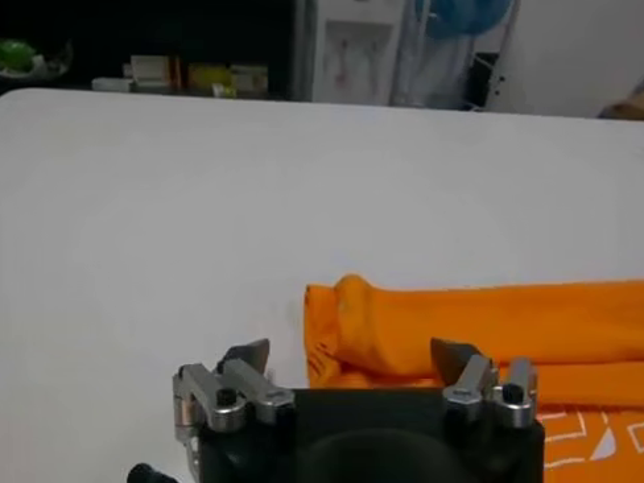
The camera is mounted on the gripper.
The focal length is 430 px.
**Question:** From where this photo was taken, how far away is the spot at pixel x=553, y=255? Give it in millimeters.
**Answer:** 346 millimeters or so.

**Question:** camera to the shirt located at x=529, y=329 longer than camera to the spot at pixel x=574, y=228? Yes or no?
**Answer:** no

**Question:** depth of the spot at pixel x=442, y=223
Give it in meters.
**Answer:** Depth: 0.374 meters.

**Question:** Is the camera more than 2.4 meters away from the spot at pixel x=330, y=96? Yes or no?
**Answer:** no

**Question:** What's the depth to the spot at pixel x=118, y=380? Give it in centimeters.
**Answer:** Its depth is about 22.1 centimeters.

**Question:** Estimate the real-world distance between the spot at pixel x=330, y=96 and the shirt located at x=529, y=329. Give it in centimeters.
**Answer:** It's about 144.9 centimeters.

